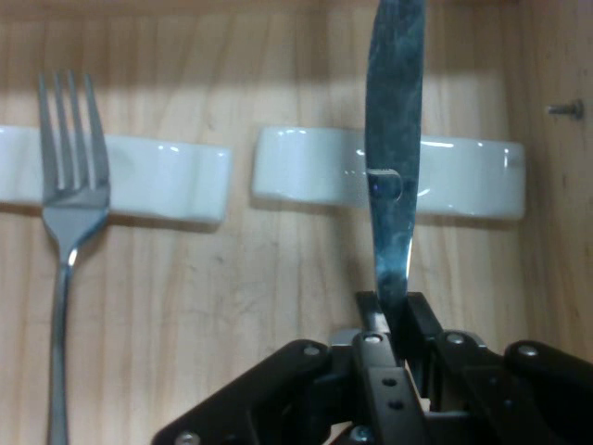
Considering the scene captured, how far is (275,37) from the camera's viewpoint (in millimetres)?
260

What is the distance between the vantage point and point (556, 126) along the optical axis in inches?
8.89

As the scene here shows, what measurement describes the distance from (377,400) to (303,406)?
26 millimetres

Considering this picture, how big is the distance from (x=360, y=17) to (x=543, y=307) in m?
0.15

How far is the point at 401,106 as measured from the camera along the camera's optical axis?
0.17 metres

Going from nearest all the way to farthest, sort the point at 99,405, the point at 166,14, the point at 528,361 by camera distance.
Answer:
the point at 528,361, the point at 99,405, the point at 166,14

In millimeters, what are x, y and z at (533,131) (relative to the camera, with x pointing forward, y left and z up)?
(244, -102, 39)

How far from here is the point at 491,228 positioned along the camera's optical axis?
24.2 centimetres

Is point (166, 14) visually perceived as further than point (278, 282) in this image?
Yes

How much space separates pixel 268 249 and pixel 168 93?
0.280 ft

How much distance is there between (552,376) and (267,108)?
6.77 inches

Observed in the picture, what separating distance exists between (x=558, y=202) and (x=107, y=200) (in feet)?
0.60

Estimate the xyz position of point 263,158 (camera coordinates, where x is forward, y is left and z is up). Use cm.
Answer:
(24.2, 1.4, 2.8)

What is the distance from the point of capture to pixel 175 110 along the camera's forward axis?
25.4 centimetres

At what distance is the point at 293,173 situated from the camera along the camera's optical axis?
9.46 inches

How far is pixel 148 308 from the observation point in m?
0.24

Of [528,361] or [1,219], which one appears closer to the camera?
[528,361]

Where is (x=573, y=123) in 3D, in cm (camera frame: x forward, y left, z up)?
(21.2, -10.3, 3.7)

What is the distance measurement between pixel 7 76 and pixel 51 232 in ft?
0.27

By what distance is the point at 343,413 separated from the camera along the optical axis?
13.6cm

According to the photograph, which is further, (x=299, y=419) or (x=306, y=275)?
(x=306, y=275)

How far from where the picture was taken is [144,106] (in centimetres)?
25.5

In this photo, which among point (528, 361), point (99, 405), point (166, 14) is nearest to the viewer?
point (528, 361)
